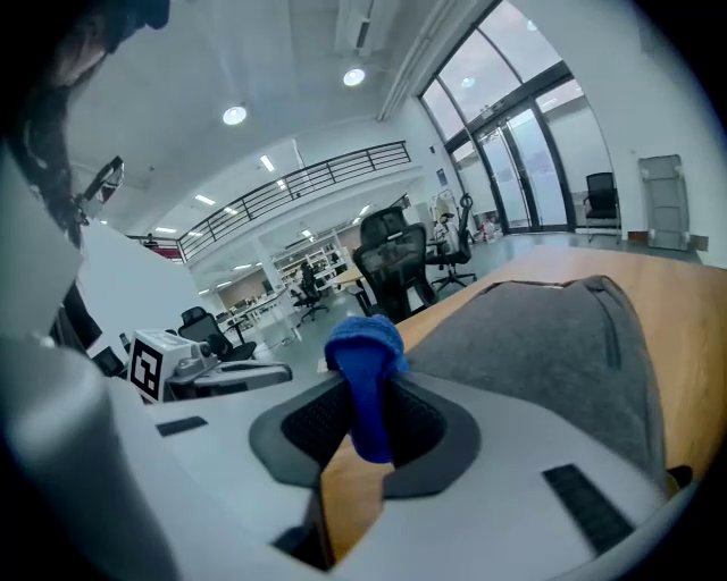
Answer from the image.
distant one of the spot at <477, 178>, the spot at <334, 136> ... The spot at <334, 136>.
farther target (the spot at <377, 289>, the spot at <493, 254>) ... The spot at <493, 254>.
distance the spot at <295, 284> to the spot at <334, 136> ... 4.72 m.
